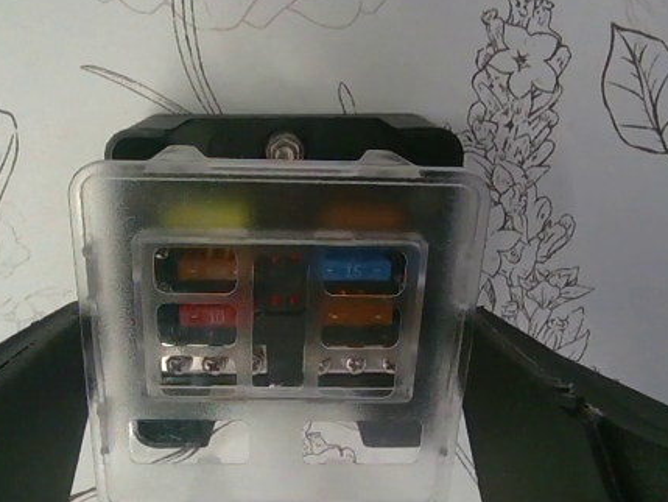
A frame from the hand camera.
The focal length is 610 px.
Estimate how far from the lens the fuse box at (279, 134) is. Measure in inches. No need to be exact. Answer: 6 in
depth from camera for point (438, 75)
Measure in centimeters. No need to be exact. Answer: 17 cm
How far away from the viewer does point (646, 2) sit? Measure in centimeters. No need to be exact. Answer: 17 cm
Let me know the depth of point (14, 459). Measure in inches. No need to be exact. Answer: 4 in
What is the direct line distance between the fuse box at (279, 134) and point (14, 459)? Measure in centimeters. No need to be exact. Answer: 9 cm
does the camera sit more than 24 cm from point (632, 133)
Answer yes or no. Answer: no
